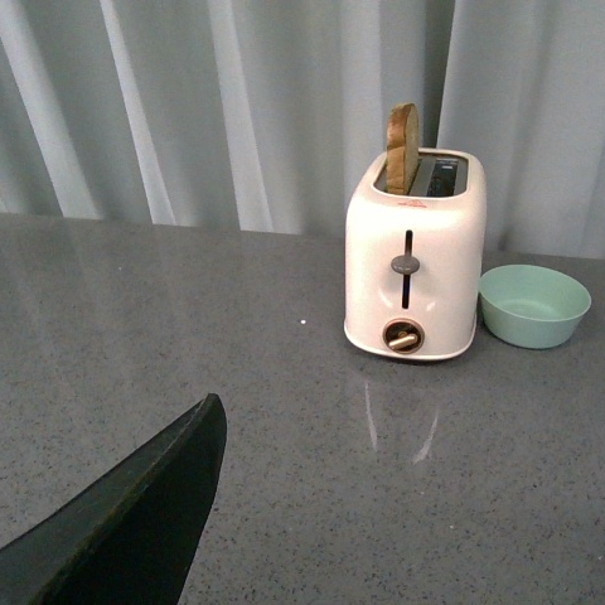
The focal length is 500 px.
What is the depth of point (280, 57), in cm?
64.8
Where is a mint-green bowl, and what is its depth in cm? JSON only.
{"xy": [532, 305], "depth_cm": 59.9}
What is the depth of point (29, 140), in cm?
78.3
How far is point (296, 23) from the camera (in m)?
0.636
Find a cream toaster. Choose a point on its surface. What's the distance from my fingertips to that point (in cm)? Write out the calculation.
Where the fingertips would meet: pixel (420, 415), depth ≈ 10.2 cm
Cream toaster: pixel (415, 245), depth ≈ 42.7 cm
Forward = object depth − fingertip depth = 42.7 − 10.2 = 32.5 cm
Right of the fingertips ≈ 2.4 cm
Down from the fingertips ≈ -7.6 cm
Straight-line distance = √(forward² + right² + down²) = √(32.5² + 2.4² + (-7.6)²) = 33.5 cm
